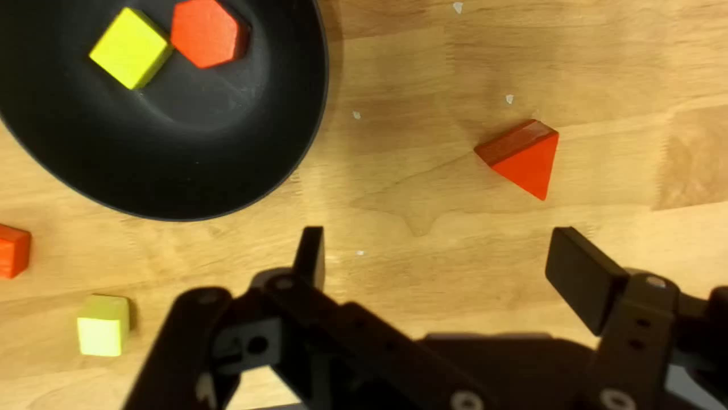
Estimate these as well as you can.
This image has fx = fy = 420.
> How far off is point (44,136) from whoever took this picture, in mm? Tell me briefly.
The depth of point (44,136) is 226mm.
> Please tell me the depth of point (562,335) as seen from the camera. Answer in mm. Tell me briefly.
Seen from the camera, point (562,335) lies at a depth of 366mm.
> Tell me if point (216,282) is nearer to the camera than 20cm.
No
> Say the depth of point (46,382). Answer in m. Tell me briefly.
Point (46,382) appears at a camera distance of 0.358m.
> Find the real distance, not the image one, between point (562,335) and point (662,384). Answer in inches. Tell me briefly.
The distance from point (562,335) to point (662,384) is 12.9in.
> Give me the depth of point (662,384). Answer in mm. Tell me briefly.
The range from the camera to point (662,384) is 72mm.
